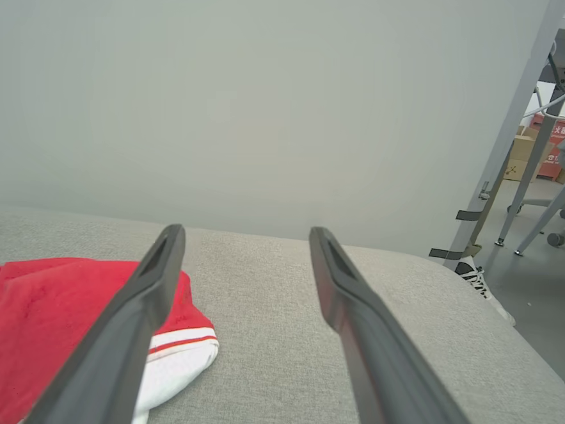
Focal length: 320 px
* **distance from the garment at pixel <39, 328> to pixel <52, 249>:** 9in
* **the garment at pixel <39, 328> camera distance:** 7in
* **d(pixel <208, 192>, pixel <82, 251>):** 13in
